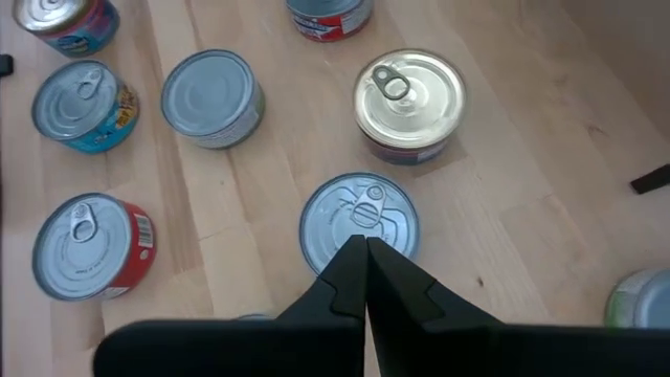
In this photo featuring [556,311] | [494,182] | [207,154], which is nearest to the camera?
[556,311]

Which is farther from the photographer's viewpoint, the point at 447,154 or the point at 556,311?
the point at 447,154

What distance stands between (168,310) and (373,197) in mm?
191

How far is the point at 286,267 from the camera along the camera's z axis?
0.27 metres

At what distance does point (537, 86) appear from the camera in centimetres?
28.6

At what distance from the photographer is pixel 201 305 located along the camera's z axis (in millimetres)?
273

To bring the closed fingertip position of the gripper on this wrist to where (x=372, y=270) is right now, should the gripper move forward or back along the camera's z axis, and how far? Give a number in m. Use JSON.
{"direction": "back", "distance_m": 0.023}

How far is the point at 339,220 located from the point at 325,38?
186mm

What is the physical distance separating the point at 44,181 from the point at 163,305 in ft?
0.61

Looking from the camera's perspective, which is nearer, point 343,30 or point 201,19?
point 343,30

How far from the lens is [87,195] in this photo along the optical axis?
281 mm

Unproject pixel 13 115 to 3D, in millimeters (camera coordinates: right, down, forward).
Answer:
(-347, -81, 359)

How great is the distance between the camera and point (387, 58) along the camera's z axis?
0.881 feet

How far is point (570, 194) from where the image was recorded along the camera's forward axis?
0.843ft

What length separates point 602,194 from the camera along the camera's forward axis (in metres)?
0.25

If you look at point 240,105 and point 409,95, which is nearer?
point 409,95

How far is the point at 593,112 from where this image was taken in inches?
10.75

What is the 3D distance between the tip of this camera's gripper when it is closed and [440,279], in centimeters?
16.5

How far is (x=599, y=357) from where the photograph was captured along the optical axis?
0.04 metres

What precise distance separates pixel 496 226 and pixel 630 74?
6.85 inches

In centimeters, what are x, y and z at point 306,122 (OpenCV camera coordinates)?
(-2.8, -6.3, 30.8)

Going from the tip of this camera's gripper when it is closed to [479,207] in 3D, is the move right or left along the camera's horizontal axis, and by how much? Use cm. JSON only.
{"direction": "right", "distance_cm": 10.1}

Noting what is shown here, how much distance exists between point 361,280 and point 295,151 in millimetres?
237

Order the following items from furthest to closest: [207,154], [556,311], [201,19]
[201,19] > [207,154] > [556,311]

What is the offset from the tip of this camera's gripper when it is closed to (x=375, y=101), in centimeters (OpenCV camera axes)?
(1.9, -8.8, 15.0)

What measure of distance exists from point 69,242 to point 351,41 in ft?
0.99

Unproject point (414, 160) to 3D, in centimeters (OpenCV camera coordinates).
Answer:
(6.1, -2.4, 26.8)
